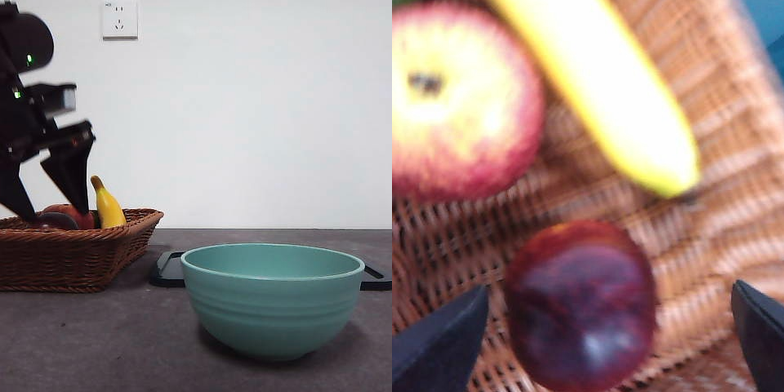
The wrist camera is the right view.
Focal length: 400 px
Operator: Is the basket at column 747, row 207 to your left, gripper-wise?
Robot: no
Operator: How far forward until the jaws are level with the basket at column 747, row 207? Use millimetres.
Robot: Roughly 55 mm.
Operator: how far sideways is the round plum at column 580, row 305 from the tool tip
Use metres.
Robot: From here, 0.011 m left.
